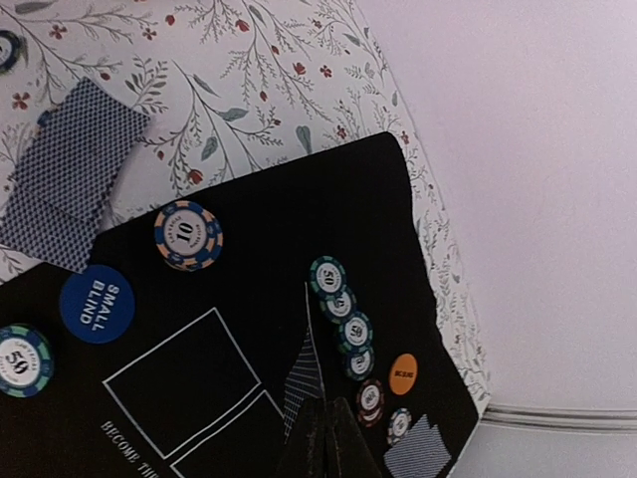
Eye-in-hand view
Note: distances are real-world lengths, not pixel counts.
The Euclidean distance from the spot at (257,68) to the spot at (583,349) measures 58.6 centimetres.
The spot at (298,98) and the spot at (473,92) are 23.5 centimetres apart.
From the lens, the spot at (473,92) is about 38.0 centimetres away.
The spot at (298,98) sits 31.1 centimetres from the camera.
